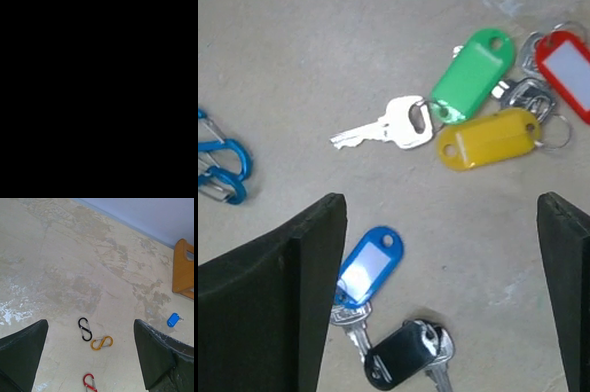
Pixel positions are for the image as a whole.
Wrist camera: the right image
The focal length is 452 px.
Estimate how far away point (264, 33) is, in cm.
22.8
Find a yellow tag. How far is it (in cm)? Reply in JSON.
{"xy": [488, 139], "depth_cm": 20.7}
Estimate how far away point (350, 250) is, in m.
0.23
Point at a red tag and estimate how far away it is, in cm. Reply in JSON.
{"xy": [581, 77], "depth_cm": 19.8}
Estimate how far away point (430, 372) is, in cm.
23.1
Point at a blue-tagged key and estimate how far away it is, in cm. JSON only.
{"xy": [363, 272], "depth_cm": 22.9}
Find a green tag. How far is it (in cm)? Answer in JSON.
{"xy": [471, 75], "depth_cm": 20.6}
